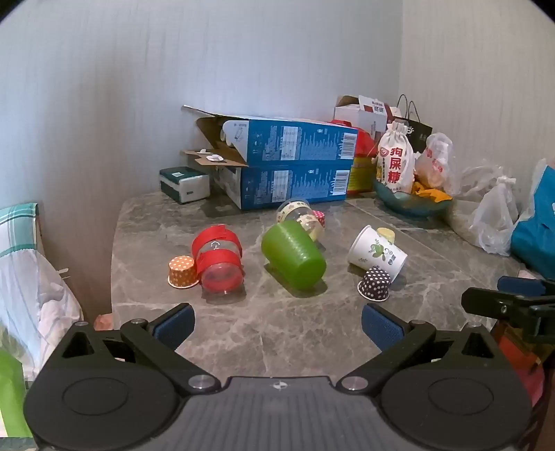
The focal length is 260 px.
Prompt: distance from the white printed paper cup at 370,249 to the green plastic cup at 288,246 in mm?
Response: 121

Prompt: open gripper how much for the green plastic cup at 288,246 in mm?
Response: 61

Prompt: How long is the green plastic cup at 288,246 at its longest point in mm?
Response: 96

